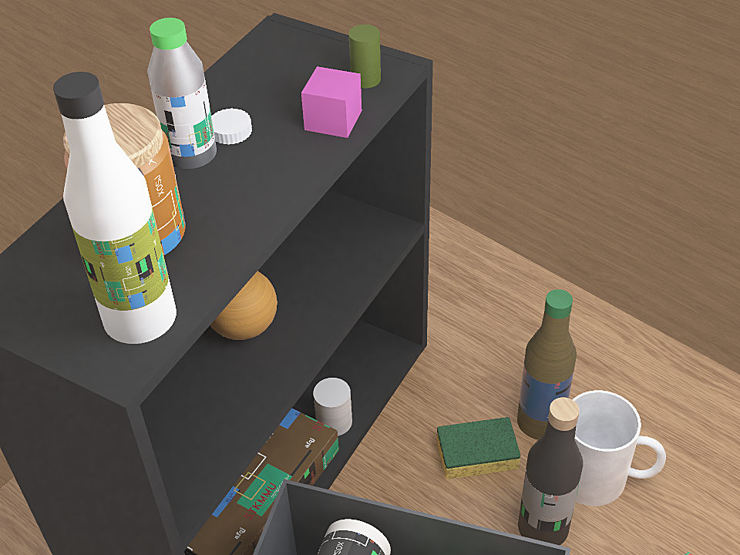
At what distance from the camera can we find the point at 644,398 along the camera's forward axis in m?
1.369

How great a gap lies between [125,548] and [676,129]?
232.0cm

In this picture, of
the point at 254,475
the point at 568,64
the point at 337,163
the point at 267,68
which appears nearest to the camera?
the point at 337,163

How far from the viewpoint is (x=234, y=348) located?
1.133m

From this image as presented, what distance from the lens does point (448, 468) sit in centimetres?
127.2

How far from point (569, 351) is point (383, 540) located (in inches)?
12.74

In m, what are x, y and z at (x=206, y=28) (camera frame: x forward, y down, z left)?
(3.359, -0.795, 0.524)

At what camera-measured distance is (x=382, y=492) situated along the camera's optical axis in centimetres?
128.1

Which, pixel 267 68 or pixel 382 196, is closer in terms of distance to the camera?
pixel 267 68

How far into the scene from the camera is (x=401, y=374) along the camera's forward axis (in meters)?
1.390

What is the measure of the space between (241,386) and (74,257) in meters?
0.256

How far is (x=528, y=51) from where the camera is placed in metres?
3.228

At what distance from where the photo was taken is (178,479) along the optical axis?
1020 millimetres

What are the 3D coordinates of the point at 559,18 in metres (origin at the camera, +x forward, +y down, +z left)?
(3.351, -0.828, -0.604)

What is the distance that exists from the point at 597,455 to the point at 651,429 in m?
0.180

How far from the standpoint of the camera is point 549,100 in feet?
10.018

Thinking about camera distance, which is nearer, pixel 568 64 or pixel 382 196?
pixel 382 196
